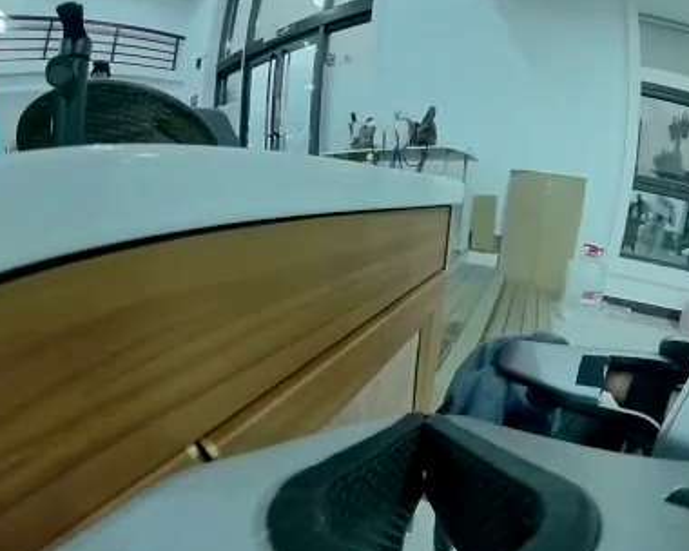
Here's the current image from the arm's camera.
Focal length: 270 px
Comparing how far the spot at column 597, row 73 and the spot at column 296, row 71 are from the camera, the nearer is the spot at column 597, row 73.
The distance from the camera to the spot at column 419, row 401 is 1.0 ft.
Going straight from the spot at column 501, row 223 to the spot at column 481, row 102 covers 3.5 ft.
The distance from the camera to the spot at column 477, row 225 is 6.9 ft.
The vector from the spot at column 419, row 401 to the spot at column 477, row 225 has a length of 7.0 ft.
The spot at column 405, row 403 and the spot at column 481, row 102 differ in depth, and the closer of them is the spot at column 405, row 403.
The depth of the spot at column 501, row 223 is 6.5 ft.
